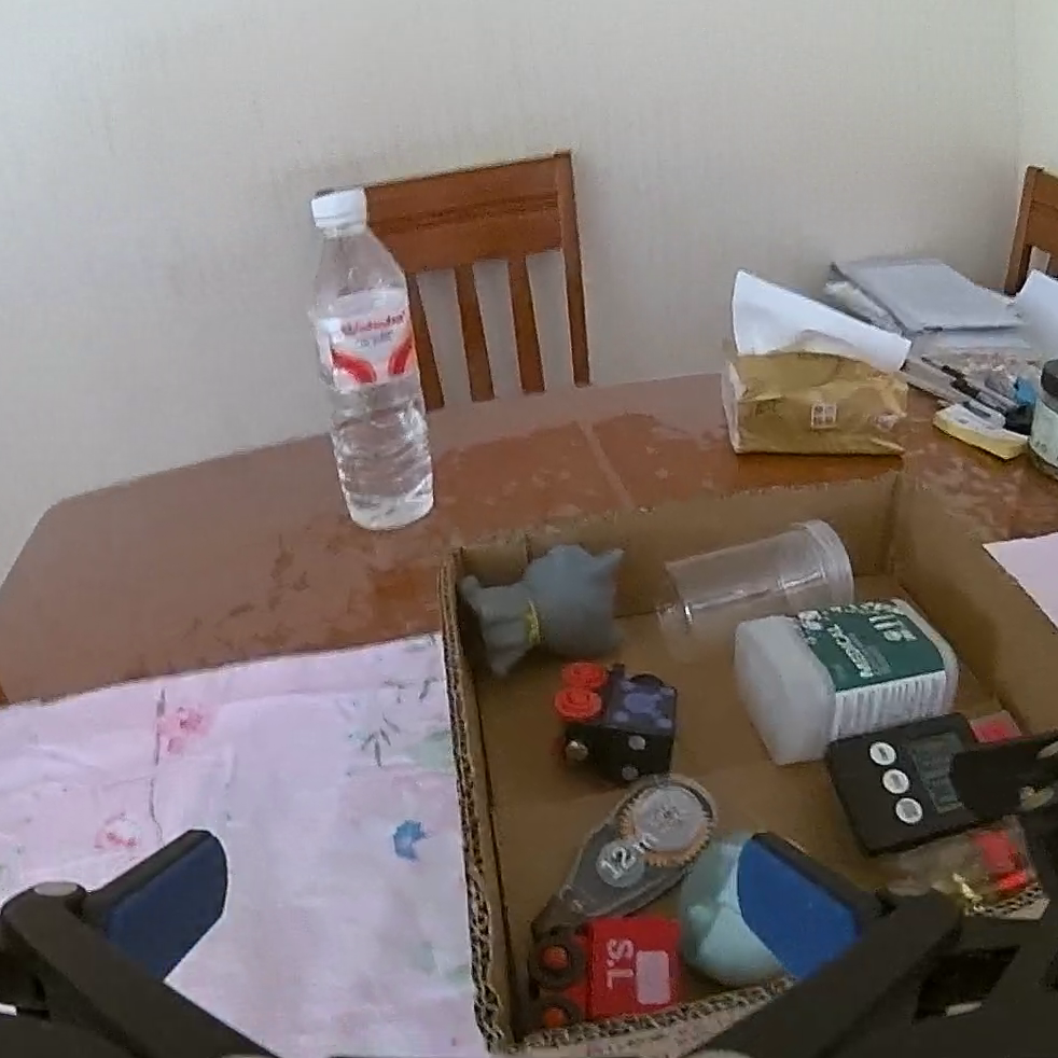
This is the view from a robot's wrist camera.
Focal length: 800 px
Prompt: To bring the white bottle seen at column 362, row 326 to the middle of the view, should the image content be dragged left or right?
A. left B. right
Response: B

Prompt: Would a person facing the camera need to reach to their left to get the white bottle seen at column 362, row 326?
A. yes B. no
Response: B

